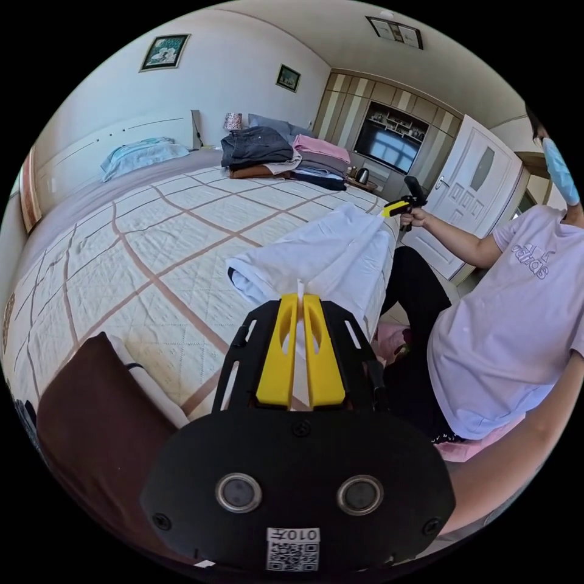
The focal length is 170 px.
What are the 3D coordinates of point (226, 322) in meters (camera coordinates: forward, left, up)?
(0.197, 0.084, -0.029)

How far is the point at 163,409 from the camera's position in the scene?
0.11m

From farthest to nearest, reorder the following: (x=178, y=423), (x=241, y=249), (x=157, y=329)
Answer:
(x=241, y=249), (x=157, y=329), (x=178, y=423)

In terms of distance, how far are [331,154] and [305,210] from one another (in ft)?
1.51

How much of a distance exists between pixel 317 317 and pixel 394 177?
3597mm

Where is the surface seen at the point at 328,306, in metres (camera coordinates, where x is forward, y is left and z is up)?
(0.109, -0.021, -0.005)

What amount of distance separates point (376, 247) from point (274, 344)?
0.43m

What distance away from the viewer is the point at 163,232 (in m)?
0.28

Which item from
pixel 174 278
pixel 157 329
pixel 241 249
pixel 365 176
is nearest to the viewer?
pixel 157 329

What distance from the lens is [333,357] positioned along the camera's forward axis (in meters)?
0.08

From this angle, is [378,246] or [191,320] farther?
[378,246]

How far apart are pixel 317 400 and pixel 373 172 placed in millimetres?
3663

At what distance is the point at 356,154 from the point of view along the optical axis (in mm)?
2365

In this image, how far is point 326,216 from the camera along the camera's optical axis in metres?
0.43

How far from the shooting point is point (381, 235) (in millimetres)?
463

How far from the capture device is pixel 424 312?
456mm

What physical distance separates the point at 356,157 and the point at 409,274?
3.23m

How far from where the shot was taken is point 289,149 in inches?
22.45

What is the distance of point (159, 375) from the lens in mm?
138

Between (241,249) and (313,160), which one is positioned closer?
(241,249)

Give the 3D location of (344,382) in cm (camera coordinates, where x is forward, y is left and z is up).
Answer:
(6.6, -2.1, -3.6)

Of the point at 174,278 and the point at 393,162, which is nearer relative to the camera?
the point at 174,278

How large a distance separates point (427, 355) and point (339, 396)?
43.3cm
